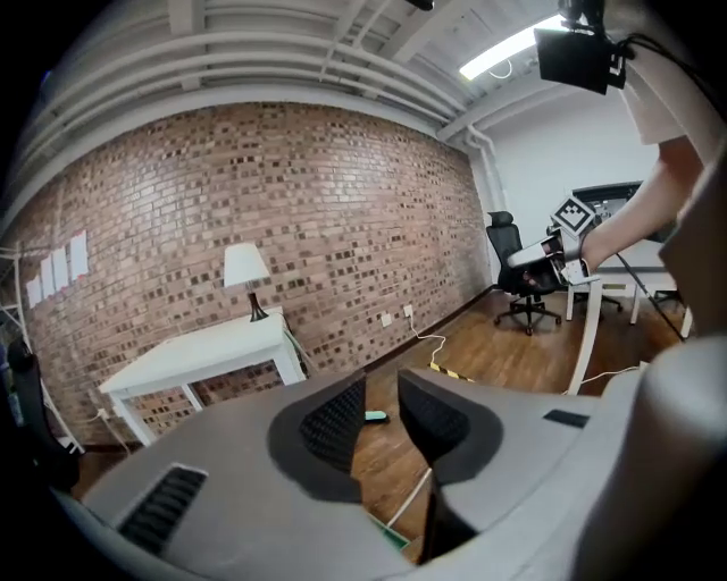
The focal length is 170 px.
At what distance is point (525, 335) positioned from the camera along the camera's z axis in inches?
44.57

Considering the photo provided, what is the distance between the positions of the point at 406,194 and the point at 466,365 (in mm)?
1524

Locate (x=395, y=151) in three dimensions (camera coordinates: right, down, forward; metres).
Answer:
(0.241, -1.300, 1.386)

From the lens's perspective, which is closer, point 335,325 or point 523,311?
point 335,325

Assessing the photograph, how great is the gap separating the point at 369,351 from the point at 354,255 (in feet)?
2.474

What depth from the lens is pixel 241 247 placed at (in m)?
0.620

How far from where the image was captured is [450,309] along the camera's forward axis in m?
1.847

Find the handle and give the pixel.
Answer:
[408, 504]

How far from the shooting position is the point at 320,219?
1085 mm

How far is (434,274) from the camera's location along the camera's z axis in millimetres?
1678

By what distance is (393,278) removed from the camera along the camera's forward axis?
1412 mm

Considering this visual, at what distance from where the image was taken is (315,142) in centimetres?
101.0

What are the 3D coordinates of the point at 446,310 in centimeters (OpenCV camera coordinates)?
(85.4, 27.1, 181.6)

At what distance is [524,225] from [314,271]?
2.592m

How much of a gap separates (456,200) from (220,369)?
8.256 feet

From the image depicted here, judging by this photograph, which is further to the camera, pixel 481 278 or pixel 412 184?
pixel 481 278

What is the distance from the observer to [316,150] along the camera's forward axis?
1.022 metres

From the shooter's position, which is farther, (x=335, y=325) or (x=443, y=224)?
(x=443, y=224)
